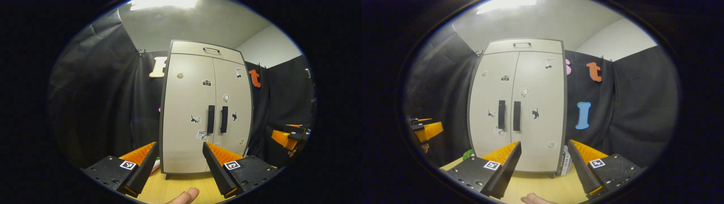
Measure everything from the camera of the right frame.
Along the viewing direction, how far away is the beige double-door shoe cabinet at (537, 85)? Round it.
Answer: Estimated at 44 cm.
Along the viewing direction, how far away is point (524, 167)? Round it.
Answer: Estimated at 41 cm.
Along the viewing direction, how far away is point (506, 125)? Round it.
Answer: Estimated at 41 cm.
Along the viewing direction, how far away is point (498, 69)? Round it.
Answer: Estimated at 42 cm.
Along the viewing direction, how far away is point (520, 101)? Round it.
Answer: Estimated at 42 cm.
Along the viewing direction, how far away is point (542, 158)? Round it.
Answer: Estimated at 42 cm.
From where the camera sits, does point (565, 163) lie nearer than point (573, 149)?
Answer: no
